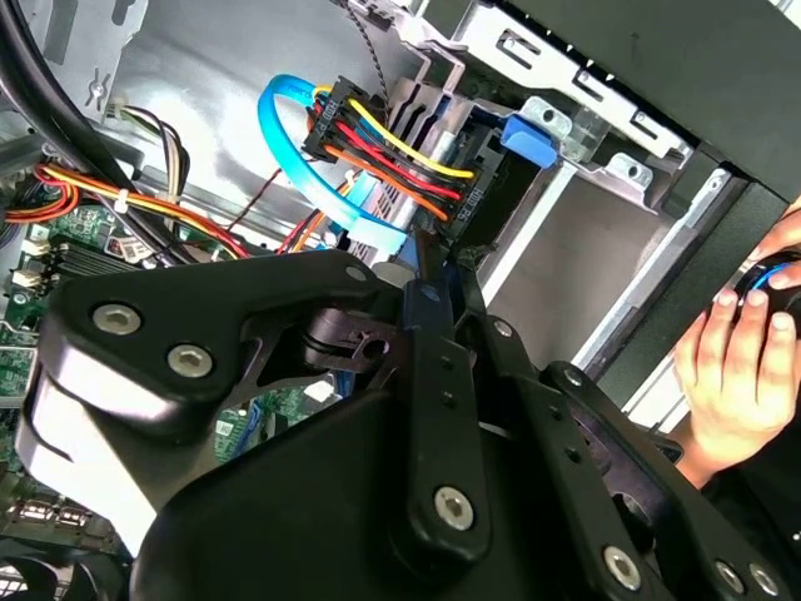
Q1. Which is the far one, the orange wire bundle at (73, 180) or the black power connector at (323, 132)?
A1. orange wire bundle

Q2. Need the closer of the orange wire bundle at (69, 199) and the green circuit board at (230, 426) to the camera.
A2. orange wire bundle

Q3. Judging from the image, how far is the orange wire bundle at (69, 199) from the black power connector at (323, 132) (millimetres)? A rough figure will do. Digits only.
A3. 168

